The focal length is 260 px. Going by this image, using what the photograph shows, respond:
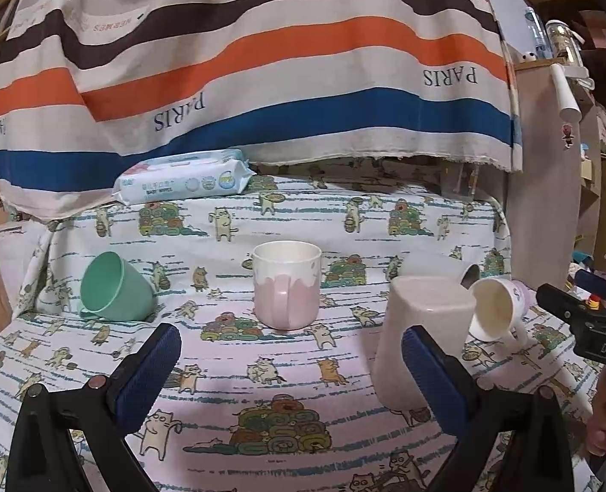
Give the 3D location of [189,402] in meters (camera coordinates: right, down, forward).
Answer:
(-0.096, 0.135, 0.182)

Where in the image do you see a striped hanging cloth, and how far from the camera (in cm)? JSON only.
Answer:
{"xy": [247, 71], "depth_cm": 35.3}

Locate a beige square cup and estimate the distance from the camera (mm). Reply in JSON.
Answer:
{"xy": [427, 310], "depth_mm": 160}

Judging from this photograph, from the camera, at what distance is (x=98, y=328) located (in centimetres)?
26.2

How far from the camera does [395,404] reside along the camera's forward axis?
182 millimetres

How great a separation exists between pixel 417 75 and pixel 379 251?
0.327m

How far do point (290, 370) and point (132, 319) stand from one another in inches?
8.96

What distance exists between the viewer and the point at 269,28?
321 millimetres

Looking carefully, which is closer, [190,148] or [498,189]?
[190,148]

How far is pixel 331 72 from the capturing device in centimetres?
35.4

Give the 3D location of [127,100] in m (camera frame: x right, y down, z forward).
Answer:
(-0.285, -0.245, 0.313)

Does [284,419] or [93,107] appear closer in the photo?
[284,419]

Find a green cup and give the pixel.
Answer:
(113, 286)

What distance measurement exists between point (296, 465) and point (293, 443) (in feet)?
0.069

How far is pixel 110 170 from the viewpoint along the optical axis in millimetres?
342

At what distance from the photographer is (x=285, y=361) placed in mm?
251

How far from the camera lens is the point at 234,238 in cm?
36.8

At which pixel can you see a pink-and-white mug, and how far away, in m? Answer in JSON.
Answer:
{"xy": [286, 291], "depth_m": 0.279}

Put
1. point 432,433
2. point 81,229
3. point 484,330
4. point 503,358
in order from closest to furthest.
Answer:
point 432,433 → point 503,358 → point 484,330 → point 81,229

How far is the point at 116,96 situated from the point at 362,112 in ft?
1.314

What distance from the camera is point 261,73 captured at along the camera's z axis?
0.355 m
